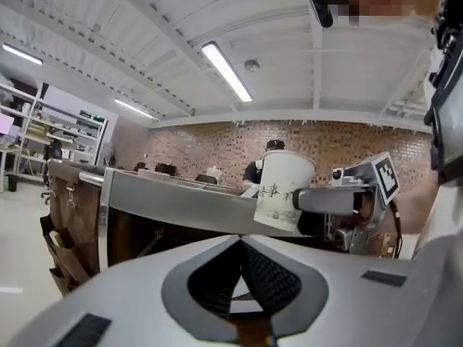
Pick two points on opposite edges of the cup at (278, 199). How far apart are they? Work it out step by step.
True size ≈ 9.0 cm
Edges: (271, 226), (293, 152)
Apparent size = √((293 - 271)² + (226 - 152)²) = 77 px
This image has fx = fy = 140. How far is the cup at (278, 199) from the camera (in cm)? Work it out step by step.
Distance from the camera = focal length · true size / apparent size = 140 · 9.0 / 77 = 16.4 cm
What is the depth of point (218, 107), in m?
3.069
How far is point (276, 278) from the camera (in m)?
0.063
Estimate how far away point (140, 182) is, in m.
0.247
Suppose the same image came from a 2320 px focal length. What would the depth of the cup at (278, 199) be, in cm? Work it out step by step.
Distance from the camera = focal length · true size / apparent size = 2320 · 9.0 / 77 = 271.2 cm
